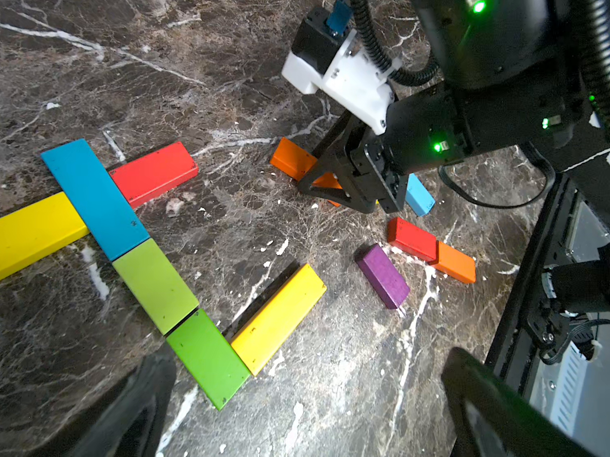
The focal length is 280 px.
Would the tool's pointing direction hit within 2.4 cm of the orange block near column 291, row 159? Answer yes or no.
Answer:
Yes.
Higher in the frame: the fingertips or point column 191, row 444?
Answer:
The fingertips.
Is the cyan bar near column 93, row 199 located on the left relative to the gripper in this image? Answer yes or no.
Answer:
Yes.
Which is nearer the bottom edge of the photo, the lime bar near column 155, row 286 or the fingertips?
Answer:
The fingertips.
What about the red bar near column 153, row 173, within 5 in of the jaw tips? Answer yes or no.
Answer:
No.
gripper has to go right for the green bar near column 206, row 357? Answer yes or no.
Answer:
No.
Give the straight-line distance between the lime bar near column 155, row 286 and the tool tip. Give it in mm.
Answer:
149 mm.
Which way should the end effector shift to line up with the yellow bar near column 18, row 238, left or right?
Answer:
Left.
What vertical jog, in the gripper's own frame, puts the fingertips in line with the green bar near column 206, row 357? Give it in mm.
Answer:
Down 92 mm.
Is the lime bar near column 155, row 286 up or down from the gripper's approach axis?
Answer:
Down.
